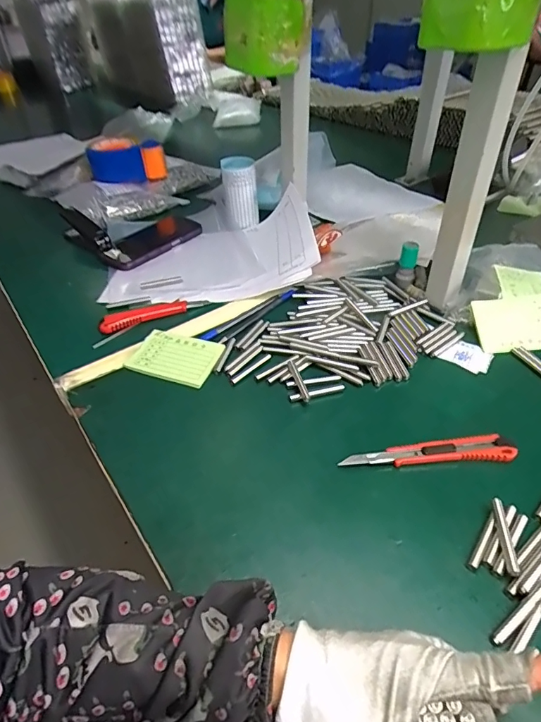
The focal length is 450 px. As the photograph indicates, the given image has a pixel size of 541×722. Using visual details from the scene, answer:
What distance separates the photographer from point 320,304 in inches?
22.35

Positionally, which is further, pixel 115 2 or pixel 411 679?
pixel 115 2

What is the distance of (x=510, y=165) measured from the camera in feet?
2.691

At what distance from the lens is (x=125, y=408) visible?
1.528 ft

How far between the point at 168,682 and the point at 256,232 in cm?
64.1

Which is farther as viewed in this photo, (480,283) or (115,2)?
(115,2)

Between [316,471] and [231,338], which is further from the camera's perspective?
[231,338]

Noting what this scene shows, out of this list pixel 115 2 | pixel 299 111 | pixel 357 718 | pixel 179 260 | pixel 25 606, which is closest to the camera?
pixel 357 718

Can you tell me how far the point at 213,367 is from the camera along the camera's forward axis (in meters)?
0.496

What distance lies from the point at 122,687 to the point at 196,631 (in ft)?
0.152

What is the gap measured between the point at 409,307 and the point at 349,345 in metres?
0.109

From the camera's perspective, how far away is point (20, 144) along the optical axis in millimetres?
1455

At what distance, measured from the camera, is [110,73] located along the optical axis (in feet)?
5.671

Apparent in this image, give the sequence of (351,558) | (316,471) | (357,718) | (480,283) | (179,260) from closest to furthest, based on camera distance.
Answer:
(357,718)
(351,558)
(316,471)
(480,283)
(179,260)

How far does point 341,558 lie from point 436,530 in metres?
0.079

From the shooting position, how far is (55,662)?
23.4cm

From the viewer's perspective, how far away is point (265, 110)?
1.392 metres

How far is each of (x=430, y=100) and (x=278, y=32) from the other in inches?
16.09

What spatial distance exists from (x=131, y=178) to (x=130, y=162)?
1.41 inches

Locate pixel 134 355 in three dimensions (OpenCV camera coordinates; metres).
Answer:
(-0.156, -0.006, 0.516)

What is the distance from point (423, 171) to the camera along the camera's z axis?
2.963ft

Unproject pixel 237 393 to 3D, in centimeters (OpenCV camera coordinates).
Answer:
(-3.6, 3.4, 47.5)

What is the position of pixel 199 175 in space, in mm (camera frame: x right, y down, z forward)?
(-148, -382, 926)
